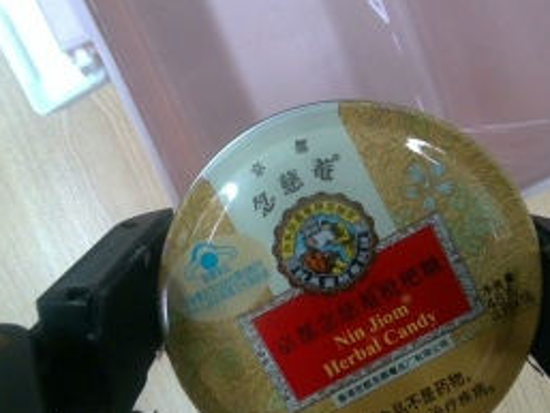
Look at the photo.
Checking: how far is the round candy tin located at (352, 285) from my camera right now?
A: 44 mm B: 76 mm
B
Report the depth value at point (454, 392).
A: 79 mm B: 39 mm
A
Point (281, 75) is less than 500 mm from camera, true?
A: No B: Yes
B
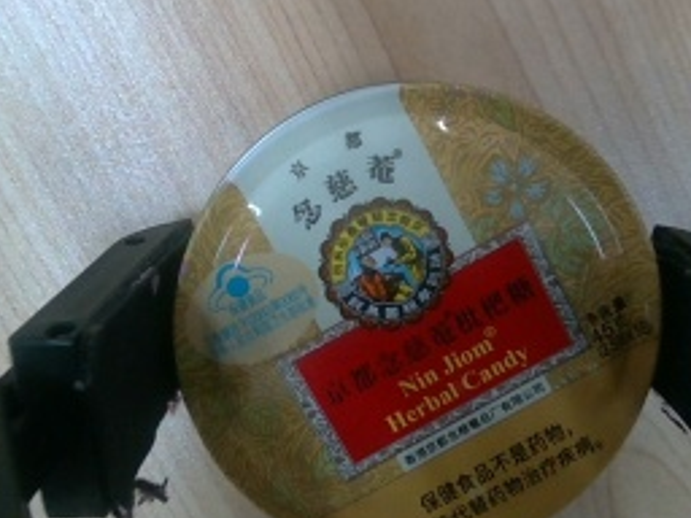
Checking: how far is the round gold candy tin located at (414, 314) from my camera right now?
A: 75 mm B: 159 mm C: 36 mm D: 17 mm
A
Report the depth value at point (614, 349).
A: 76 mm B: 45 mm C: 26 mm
A
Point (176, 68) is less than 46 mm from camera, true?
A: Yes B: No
B
